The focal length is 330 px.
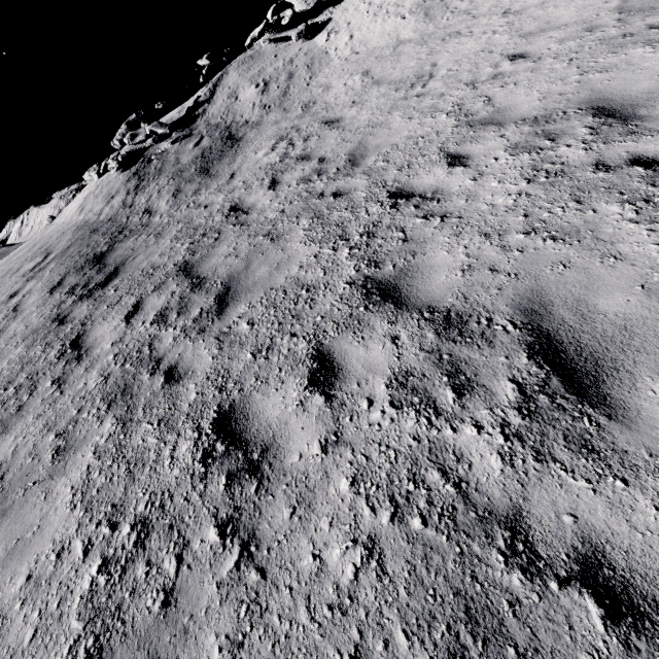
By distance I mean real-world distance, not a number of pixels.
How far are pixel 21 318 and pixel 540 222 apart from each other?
988 cm

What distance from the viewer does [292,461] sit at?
2.63 meters

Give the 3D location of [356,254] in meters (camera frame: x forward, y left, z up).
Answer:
(4.41, -0.37, 1.00)

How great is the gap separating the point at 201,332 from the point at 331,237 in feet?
7.66

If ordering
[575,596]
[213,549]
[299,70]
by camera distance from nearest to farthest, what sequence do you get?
[575,596]
[213,549]
[299,70]

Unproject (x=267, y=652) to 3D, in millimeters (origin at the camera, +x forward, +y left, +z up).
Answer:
(1867, 353, -1829)

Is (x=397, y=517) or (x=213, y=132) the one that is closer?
(x=397, y=517)

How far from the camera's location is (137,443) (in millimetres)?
3379

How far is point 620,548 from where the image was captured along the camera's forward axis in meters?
1.66

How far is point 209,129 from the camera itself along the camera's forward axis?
42.6 ft

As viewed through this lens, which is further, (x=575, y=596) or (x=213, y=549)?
(x=213, y=549)

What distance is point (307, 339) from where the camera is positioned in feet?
11.8

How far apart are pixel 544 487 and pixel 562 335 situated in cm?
121

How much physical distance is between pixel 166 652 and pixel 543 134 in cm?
677

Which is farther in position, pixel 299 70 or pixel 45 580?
pixel 299 70

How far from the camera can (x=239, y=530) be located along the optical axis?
7.86 feet

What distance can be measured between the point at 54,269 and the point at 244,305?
7.89 m

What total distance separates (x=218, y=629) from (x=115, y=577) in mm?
1035

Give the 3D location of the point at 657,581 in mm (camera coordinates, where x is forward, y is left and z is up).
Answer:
(1547, -1540, -1182)

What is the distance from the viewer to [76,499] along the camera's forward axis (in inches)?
123

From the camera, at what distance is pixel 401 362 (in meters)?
2.94

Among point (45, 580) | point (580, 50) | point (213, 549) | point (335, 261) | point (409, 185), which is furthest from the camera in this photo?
point (580, 50)

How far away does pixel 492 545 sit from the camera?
1854 mm
